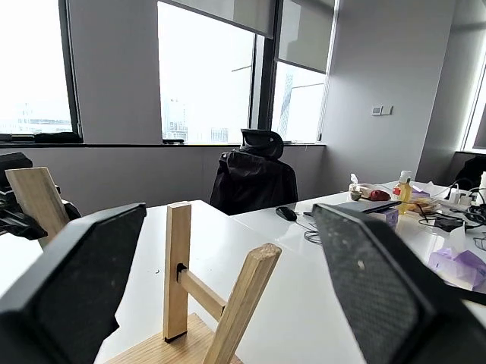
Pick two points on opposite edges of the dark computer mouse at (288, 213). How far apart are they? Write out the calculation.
True size: about 9.0 cm
Opposite edges: (277, 208), (296, 218)
Size in the image = sqrt((296 - 277)^2 + (218 - 208)^2) = 21 px
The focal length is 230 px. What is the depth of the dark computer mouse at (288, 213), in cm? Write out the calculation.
Depth = focal length * true size / size in the image = 230 * 9.0 / 21 = 98.6 cm
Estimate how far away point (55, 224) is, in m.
0.263
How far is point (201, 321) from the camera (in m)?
0.410
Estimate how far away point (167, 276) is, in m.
0.345
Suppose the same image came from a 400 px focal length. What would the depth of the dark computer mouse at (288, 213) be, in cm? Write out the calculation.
Depth = focal length * true size / size in the image = 400 * 9.0 / 21 = 171.4 cm
